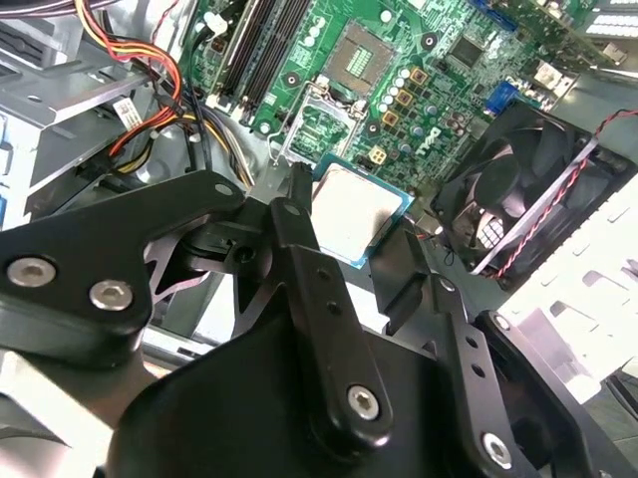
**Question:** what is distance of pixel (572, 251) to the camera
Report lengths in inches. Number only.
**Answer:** 7.8

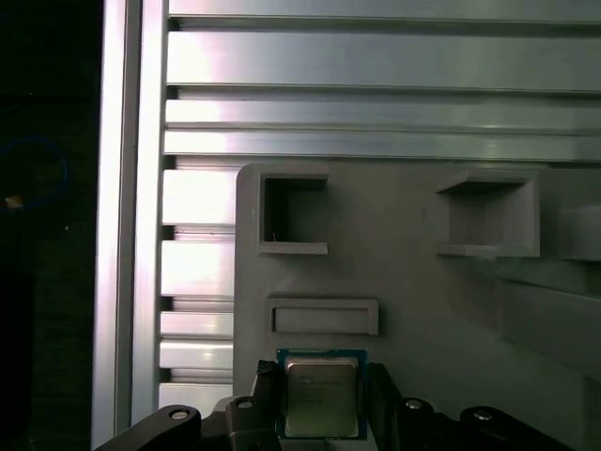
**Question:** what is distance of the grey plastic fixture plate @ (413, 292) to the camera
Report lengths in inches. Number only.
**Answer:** 7.9

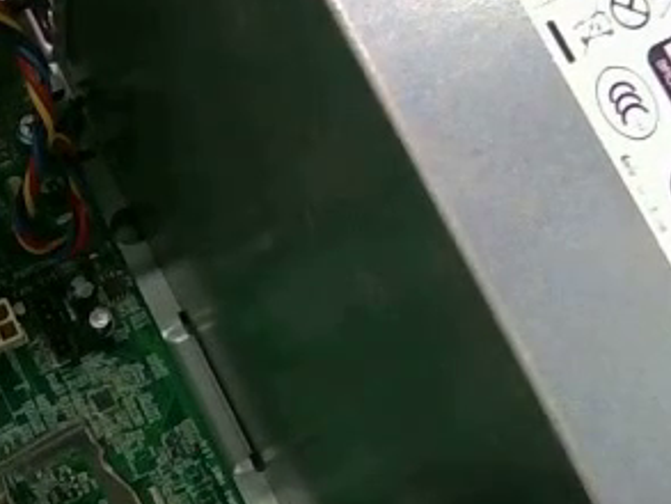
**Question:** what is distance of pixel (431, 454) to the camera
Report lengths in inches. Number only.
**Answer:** 4.6

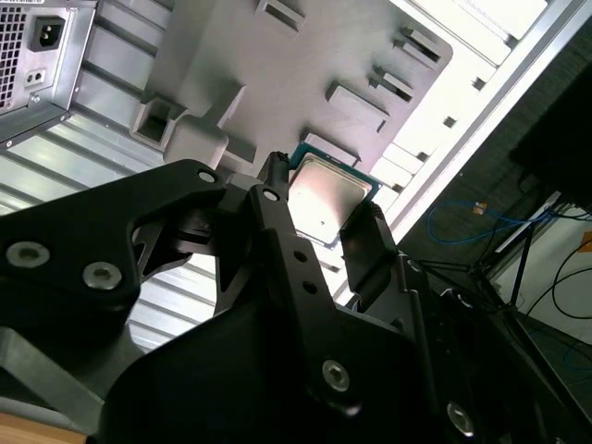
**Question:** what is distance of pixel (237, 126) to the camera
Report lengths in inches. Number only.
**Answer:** 13.2

